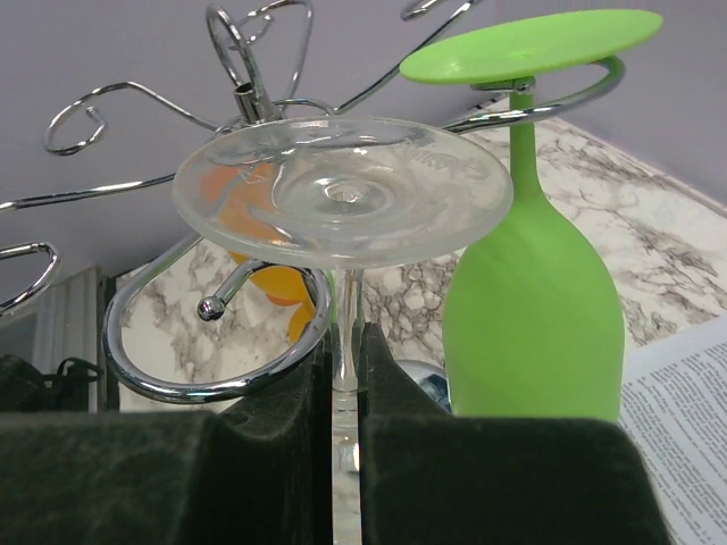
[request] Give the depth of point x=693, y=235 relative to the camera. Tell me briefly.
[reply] Measured from the camera, point x=693, y=235 is 48.3 cm away.
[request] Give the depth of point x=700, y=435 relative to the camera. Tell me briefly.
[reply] Measured from the camera, point x=700, y=435 is 35.4 cm away.
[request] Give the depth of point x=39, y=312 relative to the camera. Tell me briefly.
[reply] Measured from the camera, point x=39, y=312 is 65.6 cm away.
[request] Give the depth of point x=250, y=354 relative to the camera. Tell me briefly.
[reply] Measured from the camera, point x=250, y=354 is 51.6 cm away.
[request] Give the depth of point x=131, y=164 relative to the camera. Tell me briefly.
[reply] Measured from the camera, point x=131, y=164 is 61.2 cm away.
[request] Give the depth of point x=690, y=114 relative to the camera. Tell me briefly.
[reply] Measured from the camera, point x=690, y=114 is 49.4 cm away.
